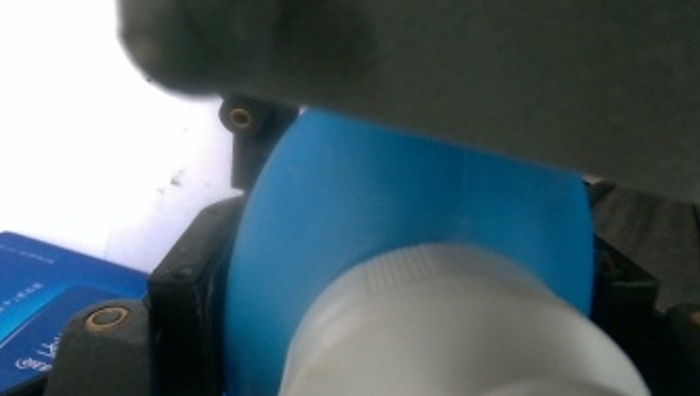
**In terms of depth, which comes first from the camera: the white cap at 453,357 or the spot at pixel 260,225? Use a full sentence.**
Depth-wise, of the white cap at 453,357 and the spot at pixel 260,225, the nearer is the white cap at 453,357.

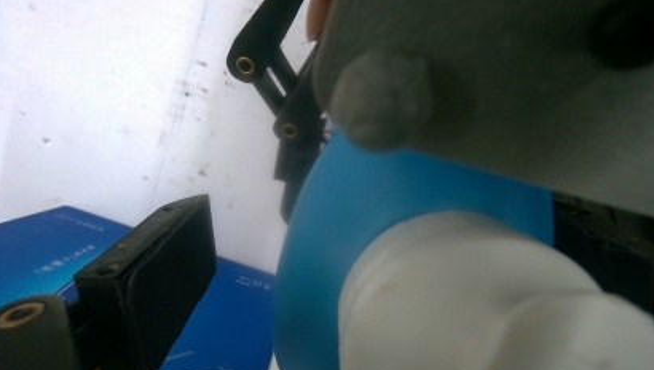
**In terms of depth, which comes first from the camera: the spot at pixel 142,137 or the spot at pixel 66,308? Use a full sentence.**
Depth-wise, of the spot at pixel 142,137 and the spot at pixel 66,308, the nearer is the spot at pixel 66,308.

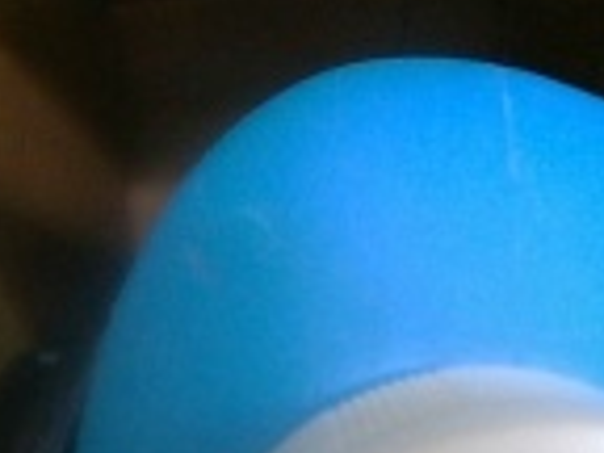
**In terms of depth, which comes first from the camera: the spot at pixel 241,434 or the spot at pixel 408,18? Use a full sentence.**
Depth-wise, of the spot at pixel 241,434 and the spot at pixel 408,18, the nearer is the spot at pixel 241,434.

